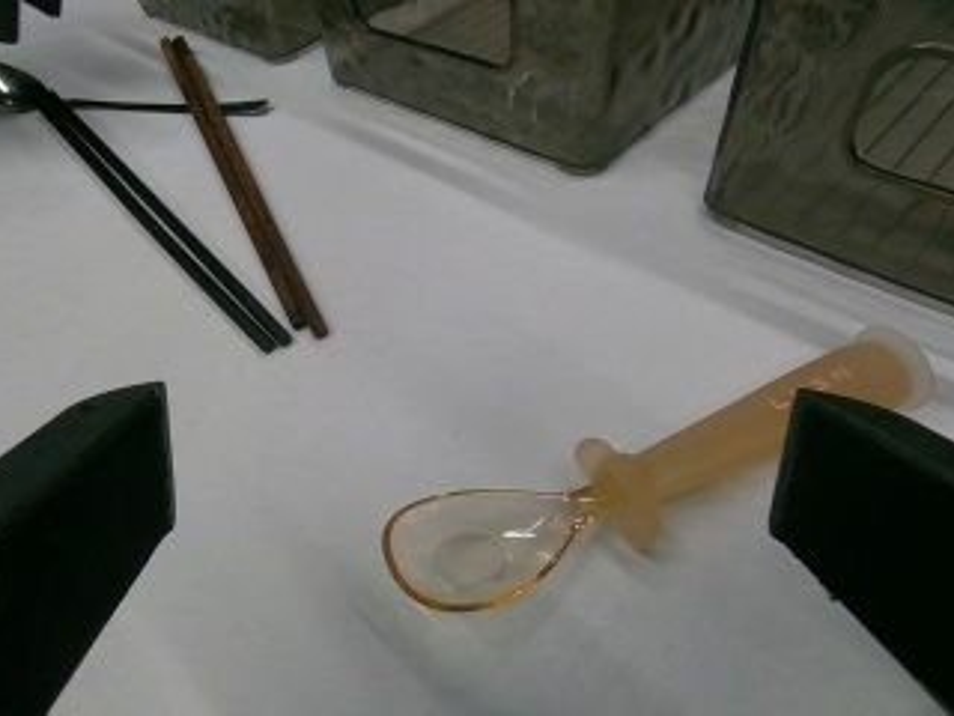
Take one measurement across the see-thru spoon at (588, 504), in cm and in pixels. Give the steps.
Real size ≈ 13.7 cm
Opposite edges: (396, 578), (930, 374)
Size in pixels = √((930 - 396)² + (578 - 374)²) = 572 px
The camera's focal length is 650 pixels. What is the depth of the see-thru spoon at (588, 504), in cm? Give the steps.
Depth = focal length × real size / size in pixels = 650 × 13.7 / 572 = 15.6 cm
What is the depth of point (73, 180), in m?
0.282
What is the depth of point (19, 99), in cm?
33.1
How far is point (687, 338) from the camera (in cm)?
17.6
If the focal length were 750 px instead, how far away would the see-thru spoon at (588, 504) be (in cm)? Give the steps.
Depth = focal length × real size / size in pixels = 750 × 13.7 / 572 = 18.0 cm
